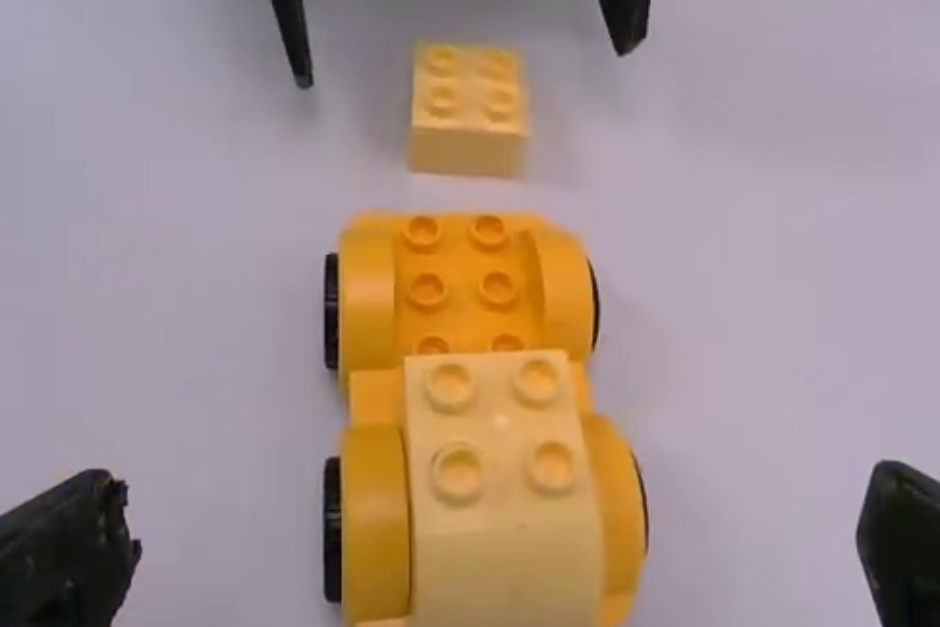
After exchanging the positions of the studded yellow block at <471, 93> and the pale yellow block at <506, 517>, would the camera see the pale yellow block at <506, 517> as the nearer of the two?
no
If the true camera distance of the pale yellow block at <506, 517> were mistakenly recorded as the distance of the studded yellow block at <471, 93>, would the recorded value for the studded yellow block at <471, 93> be too high or too low?
too low
